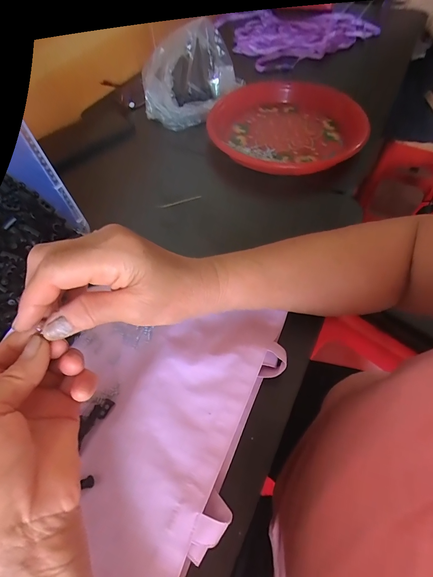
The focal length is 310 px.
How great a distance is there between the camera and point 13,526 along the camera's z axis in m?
0.147

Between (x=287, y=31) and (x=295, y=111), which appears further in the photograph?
(x=287, y=31)

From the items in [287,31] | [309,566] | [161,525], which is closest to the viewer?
[161,525]

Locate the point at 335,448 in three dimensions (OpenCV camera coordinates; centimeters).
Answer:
(11.1, 15.0, 29.0)

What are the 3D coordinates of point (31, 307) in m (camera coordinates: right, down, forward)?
(-0.114, 0.012, 0.191)

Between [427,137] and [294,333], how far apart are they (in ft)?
3.578

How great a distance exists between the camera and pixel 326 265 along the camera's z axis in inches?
10.82

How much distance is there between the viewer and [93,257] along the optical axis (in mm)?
188

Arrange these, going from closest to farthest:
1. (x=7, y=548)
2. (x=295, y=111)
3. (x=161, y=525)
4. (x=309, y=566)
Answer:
(x=7, y=548), (x=161, y=525), (x=309, y=566), (x=295, y=111)

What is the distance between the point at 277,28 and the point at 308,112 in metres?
0.294

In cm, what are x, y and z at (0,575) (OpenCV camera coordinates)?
(-9.7, 12.9, 13.9)

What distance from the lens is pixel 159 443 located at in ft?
0.783

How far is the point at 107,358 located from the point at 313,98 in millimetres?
518

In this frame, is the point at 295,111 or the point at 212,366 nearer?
the point at 212,366

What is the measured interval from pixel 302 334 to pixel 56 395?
0.718ft

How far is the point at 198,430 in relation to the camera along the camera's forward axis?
245 millimetres

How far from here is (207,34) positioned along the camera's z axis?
1.495ft

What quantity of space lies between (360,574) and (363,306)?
0.662ft

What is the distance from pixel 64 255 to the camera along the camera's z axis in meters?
0.188

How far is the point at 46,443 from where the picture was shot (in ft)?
0.629

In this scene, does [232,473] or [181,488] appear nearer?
[181,488]

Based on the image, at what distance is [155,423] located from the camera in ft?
0.813

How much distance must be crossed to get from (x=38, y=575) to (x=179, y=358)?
0.157m
